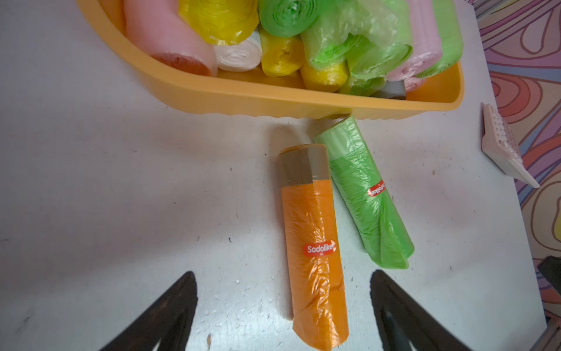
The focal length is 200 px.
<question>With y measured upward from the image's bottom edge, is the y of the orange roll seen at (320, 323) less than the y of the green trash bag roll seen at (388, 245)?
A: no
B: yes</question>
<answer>B</answer>
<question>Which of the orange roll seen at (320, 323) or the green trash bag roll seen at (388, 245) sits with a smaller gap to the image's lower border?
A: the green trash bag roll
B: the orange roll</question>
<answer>B</answer>
